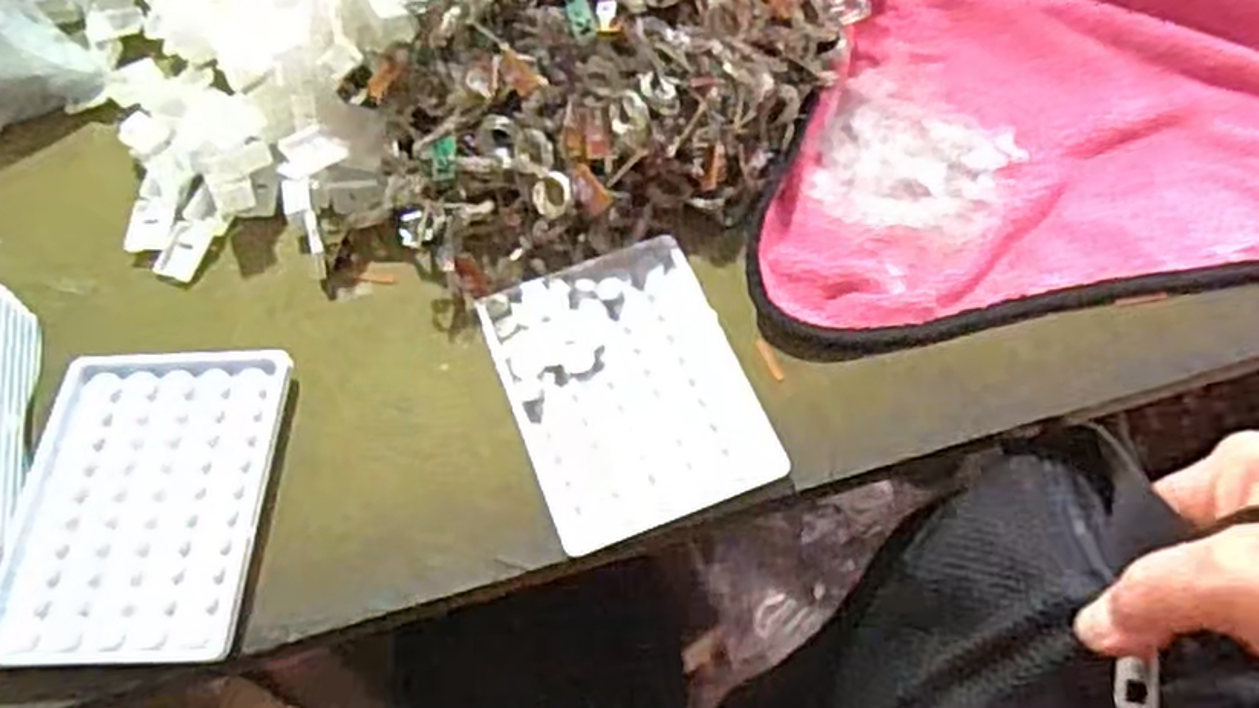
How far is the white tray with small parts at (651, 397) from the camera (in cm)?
44.0
